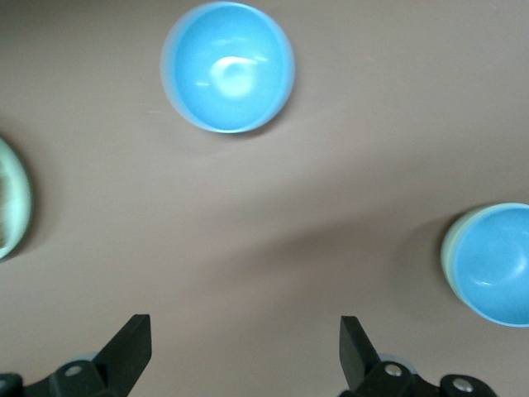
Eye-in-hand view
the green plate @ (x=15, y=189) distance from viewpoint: 0.419 m
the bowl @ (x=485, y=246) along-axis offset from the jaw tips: 0.243 m
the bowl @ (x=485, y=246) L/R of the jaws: Right
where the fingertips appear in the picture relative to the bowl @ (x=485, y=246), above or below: Below
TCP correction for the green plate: 0.322 m left, then 0.056 m up
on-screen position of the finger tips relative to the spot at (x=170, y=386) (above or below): Above
